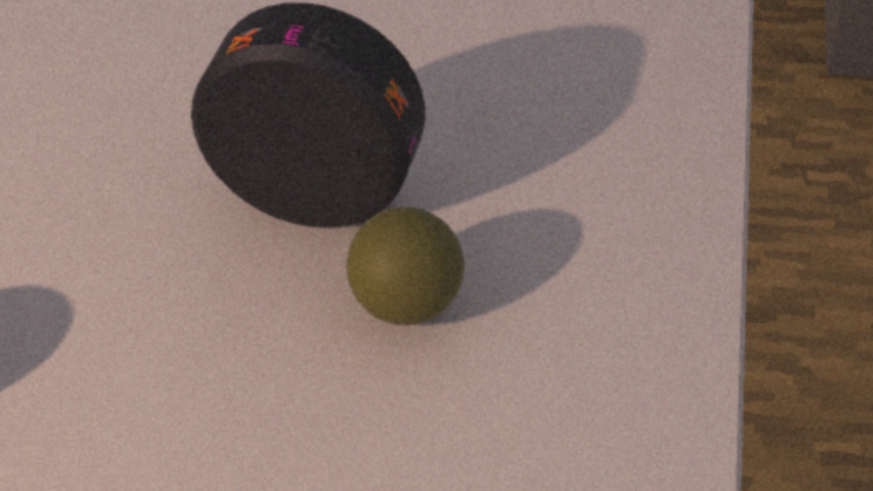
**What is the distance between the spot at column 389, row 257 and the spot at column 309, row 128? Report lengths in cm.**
6.4

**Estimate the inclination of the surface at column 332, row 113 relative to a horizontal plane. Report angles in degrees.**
90

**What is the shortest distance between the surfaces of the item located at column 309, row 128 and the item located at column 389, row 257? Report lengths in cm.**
1.5

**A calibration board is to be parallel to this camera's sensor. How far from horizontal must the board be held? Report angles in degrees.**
48

